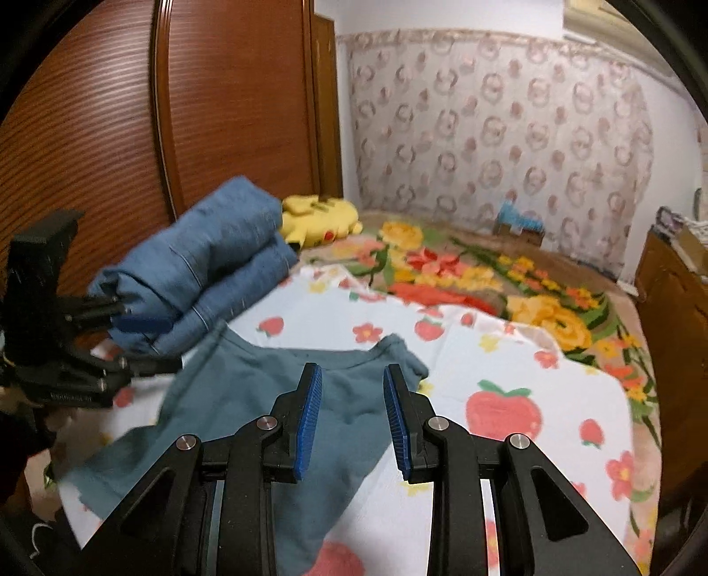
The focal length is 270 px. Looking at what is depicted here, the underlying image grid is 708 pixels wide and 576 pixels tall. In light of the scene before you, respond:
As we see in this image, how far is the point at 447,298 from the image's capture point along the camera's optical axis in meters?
0.814

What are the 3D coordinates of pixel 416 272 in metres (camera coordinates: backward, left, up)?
(-0.942, -0.226, 0.115)

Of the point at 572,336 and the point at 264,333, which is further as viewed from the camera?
the point at 572,336

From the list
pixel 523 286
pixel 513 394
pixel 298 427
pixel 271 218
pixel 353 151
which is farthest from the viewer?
pixel 353 151

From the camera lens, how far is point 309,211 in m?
1.028

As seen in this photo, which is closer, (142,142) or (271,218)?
(271,218)

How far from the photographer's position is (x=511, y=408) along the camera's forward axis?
0.695ft

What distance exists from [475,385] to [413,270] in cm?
75.7

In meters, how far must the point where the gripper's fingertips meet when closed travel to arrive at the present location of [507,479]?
0.083

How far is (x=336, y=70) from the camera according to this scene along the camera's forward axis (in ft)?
4.689

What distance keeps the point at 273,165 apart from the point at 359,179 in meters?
1.274

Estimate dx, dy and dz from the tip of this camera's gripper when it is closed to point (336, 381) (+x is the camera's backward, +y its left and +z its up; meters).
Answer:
(-0.113, 0.013, -0.030)

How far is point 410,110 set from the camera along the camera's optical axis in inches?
61.53

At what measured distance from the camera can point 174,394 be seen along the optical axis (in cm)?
22.5

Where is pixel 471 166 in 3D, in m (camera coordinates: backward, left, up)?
(-1.558, -0.802, 0.924)

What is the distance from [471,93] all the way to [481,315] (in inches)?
63.26

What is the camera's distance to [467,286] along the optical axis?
0.872 meters

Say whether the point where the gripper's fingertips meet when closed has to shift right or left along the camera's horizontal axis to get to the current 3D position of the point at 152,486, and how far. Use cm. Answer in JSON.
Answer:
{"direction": "left", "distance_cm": 5.4}

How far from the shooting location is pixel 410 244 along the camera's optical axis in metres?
1.118

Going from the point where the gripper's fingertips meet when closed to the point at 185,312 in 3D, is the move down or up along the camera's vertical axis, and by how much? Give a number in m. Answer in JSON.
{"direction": "up", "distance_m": 0.030}

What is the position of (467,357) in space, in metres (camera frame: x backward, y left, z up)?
(-0.269, -0.121, -0.053)

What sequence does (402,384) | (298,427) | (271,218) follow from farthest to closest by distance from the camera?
(271,218) > (402,384) > (298,427)

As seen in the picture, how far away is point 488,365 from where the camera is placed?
0.258 m

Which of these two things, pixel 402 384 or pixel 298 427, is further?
pixel 402 384

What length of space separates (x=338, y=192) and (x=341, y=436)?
6.813 feet

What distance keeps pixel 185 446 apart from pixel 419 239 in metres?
1.185

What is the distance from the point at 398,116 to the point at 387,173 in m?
0.459
